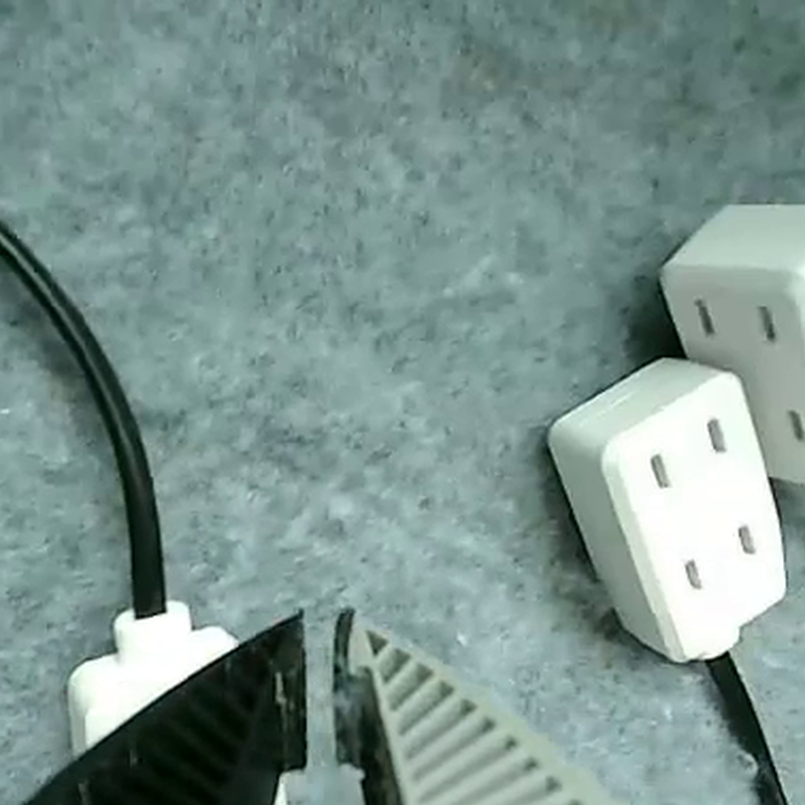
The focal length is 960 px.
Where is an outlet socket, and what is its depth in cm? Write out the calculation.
Location: (699, 501)
Edges: (630, 377), (731, 647)
Apparent size = √((731 - 630)² + (647 - 377)²) = 288 px
Actual size ≈ 5.3 cm
Depth = focal length × actual size / apparent size = 960 × 5.3 / 288 = 17.7 cm
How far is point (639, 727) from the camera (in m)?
0.197
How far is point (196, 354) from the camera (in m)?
0.156
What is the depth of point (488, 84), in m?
0.161
